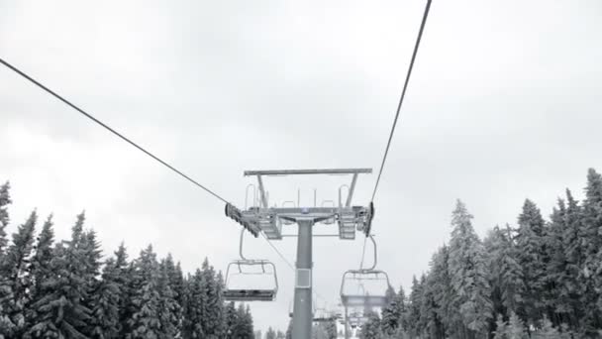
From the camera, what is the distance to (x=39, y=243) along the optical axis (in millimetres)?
32750

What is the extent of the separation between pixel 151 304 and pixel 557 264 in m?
37.2

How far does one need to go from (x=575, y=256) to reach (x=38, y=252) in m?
43.6

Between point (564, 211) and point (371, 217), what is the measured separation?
3610 centimetres

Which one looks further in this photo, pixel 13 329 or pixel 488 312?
pixel 488 312

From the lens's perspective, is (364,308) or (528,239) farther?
(528,239)

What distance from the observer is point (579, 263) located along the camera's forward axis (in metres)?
37.2

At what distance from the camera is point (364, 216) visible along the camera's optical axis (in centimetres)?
1416

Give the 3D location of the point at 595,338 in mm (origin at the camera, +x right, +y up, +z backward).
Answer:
(24750, -14185, -36375)

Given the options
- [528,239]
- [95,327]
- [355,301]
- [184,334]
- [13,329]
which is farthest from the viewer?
[184,334]

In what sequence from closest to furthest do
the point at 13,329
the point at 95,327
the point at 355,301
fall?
1. the point at 355,301
2. the point at 13,329
3. the point at 95,327

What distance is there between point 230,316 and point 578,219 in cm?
5604

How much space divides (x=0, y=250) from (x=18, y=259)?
418 cm

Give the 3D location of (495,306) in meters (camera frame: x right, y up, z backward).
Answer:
(21.05, -14.84, -46.84)

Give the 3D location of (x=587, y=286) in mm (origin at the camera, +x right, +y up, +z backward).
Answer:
(23857, -9765, -36031)

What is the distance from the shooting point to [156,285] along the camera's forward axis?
4069 centimetres

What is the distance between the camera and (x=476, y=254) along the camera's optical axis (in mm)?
39656

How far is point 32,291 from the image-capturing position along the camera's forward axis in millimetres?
31516

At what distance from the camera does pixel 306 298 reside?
43.4 feet

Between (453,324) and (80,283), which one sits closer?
(80,283)

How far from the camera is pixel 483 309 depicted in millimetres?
38969

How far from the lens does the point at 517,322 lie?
33.2 m

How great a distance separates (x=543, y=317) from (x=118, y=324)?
130ft
